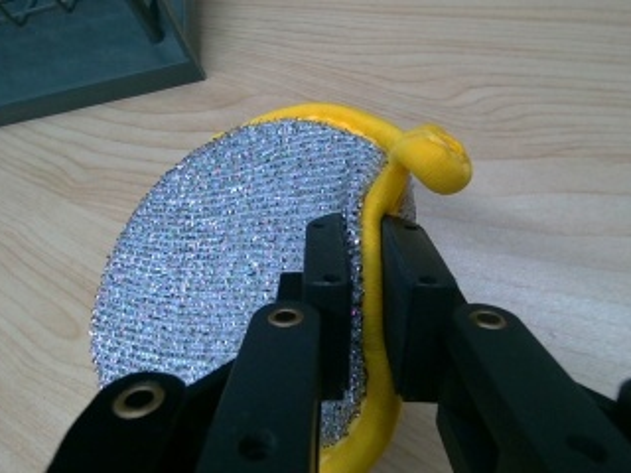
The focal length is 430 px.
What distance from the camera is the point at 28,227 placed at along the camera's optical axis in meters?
0.207

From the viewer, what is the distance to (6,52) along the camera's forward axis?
270 millimetres

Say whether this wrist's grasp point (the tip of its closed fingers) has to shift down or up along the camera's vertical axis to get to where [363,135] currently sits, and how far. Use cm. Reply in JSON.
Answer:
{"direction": "up", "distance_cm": 3.3}

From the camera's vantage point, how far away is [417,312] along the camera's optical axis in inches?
2.97

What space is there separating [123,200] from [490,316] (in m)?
0.177

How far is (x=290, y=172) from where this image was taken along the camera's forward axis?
113 millimetres

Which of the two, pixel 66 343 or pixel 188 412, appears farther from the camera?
pixel 66 343

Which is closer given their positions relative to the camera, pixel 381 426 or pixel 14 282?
pixel 381 426

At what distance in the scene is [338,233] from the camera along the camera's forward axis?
0.092 meters

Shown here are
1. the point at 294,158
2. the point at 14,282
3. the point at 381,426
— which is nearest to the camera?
the point at 381,426

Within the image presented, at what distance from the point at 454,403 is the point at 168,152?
0.583ft

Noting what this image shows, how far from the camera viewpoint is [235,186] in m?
0.121

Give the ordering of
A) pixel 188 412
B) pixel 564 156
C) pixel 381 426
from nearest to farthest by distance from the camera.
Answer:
pixel 188 412
pixel 381 426
pixel 564 156

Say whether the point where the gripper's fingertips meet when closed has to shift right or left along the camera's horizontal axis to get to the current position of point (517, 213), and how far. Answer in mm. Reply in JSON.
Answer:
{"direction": "right", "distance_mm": 60}

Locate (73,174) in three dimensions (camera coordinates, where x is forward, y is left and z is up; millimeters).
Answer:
(217, 121, 31)

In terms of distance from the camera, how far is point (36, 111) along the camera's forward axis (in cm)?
24.2

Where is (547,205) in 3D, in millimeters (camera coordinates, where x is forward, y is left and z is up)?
(148, -82, 11)

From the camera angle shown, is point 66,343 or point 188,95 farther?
point 188,95

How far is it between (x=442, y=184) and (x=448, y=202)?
6.9 cm

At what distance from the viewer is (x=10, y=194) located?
222 millimetres

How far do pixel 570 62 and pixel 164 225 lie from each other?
171mm

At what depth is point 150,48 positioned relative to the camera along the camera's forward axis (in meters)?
0.232

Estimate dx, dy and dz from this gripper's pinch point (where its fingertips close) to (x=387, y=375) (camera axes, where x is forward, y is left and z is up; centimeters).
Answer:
(-2.3, -0.3, -2.3)

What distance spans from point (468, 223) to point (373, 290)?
7.5cm

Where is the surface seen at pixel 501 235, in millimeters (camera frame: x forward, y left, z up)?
(148, -65, 0)

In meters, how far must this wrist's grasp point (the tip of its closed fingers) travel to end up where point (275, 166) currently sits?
0.034

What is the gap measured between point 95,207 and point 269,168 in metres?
0.124
